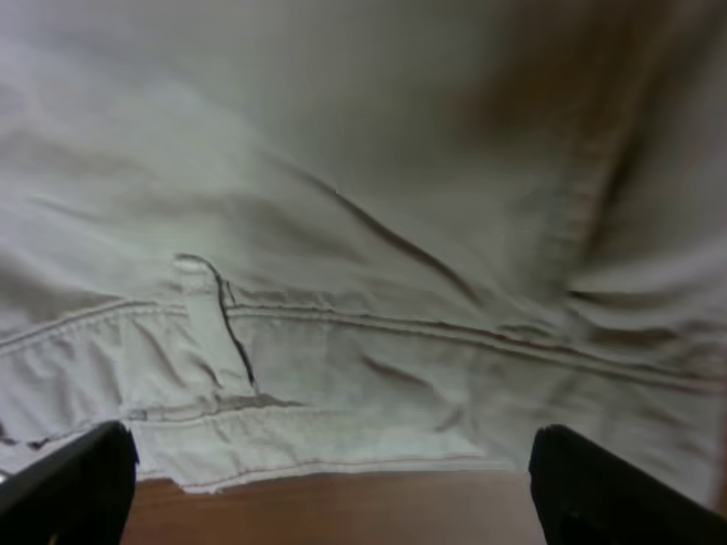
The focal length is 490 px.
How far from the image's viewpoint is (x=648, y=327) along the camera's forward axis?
139 millimetres

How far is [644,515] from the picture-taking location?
65 millimetres

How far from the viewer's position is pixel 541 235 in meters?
0.13

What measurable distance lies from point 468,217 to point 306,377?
80mm

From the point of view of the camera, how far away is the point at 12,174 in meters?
0.15

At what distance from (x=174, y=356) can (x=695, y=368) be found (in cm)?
16.5

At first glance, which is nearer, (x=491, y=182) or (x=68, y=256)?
(x=491, y=182)

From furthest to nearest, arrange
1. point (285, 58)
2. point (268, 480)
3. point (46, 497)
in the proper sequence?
point (268, 480), point (285, 58), point (46, 497)

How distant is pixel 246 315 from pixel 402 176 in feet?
0.23

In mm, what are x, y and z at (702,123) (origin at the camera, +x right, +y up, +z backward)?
(74, 33, -112)

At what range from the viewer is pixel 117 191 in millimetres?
146

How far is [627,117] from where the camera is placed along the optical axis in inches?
4.46

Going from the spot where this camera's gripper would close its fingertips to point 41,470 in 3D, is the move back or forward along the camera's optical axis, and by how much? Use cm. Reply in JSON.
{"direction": "back", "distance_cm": 2.6}

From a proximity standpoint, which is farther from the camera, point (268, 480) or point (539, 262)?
point (268, 480)

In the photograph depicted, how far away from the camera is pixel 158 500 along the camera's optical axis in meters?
0.23

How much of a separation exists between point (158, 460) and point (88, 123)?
0.15m

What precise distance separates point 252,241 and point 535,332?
8.8cm

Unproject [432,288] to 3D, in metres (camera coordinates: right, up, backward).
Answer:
(0.020, -0.005, -0.145)

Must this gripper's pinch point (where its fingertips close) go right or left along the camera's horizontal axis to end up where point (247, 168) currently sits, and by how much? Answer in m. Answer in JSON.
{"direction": "left", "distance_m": 0.026}

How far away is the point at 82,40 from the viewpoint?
0.405 ft

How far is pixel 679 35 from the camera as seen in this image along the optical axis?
104 mm

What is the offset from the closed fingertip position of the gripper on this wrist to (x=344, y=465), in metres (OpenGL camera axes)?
(-0.001, -0.041, -0.097)

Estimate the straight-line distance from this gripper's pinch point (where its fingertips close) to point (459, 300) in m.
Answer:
0.07

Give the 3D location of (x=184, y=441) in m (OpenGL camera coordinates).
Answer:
(-0.075, -0.070, -0.200)

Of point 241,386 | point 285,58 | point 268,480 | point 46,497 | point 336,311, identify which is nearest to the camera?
point 46,497

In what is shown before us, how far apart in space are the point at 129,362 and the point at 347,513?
11.0 cm

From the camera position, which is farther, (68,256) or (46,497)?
(68,256)
